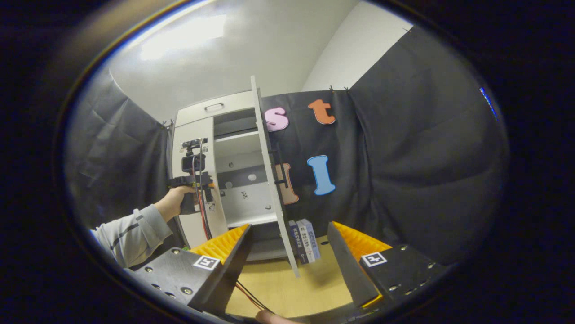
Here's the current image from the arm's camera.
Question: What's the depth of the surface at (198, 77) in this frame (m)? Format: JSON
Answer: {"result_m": 1.502}

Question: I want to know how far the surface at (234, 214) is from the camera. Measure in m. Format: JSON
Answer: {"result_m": 0.864}

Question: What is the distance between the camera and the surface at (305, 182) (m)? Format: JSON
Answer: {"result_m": 1.024}

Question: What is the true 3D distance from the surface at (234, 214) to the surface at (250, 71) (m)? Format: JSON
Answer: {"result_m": 2.338}

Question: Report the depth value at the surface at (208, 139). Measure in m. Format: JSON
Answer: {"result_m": 0.623}

